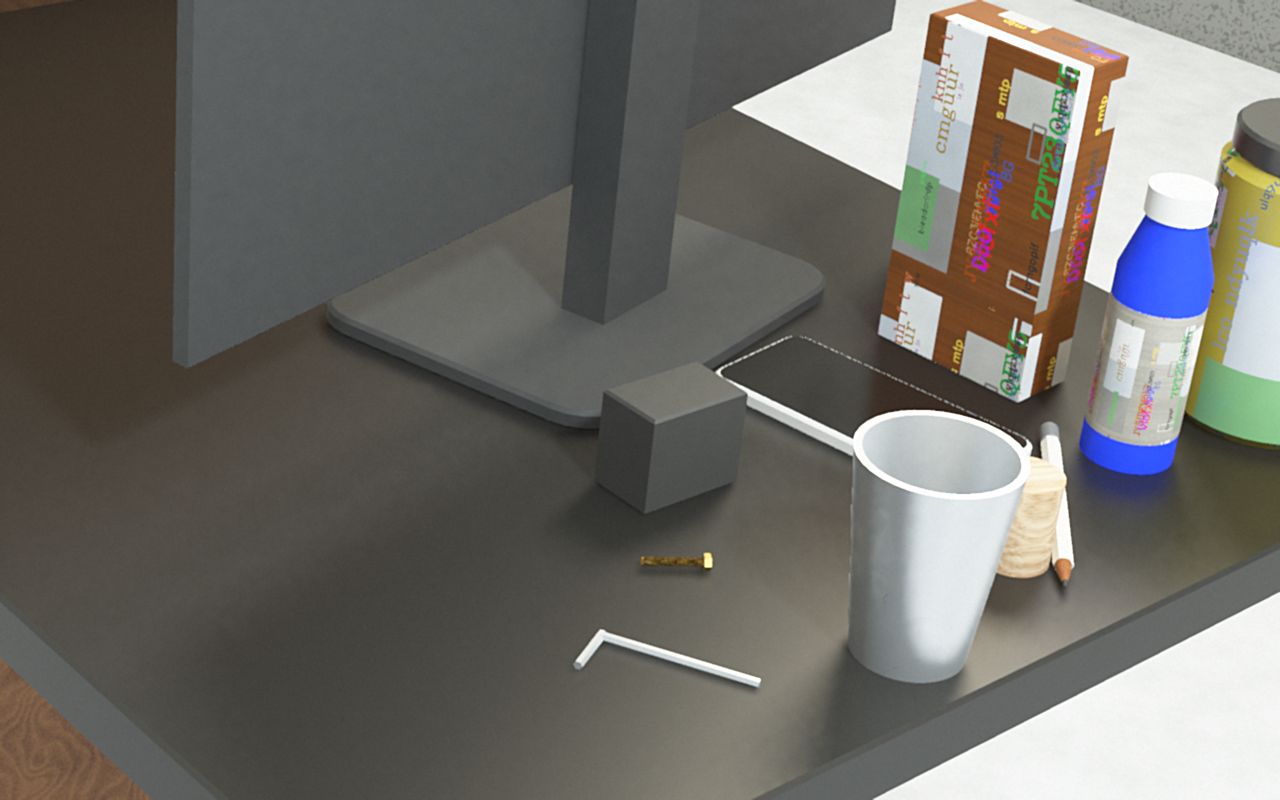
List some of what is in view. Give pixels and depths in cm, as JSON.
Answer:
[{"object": "bolt", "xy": [679, 561], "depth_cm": 103.3}, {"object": "block", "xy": [670, 437], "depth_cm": 105.9}]

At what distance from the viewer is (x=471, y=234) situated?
1.279 metres

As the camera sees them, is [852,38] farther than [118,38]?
No

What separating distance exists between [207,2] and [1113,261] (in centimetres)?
226.3

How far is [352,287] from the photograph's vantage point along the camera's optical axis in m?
1.065

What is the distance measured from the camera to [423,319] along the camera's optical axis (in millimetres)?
1190

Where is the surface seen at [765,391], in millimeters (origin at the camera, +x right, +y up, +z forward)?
(58, 4, 1164)

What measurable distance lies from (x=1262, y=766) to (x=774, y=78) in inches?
42.00

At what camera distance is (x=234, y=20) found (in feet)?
3.088

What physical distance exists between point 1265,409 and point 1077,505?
116 mm

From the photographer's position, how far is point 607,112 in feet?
3.800

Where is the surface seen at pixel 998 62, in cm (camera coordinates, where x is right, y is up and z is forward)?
(16.3, 15.4, 114.8)

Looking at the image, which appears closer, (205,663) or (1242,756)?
(205,663)

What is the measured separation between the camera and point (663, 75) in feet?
3.839

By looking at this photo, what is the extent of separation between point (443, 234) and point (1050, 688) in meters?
0.328

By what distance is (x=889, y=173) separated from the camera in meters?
3.241

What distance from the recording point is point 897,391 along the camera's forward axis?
3.861 ft

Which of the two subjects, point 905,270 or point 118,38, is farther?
point 118,38
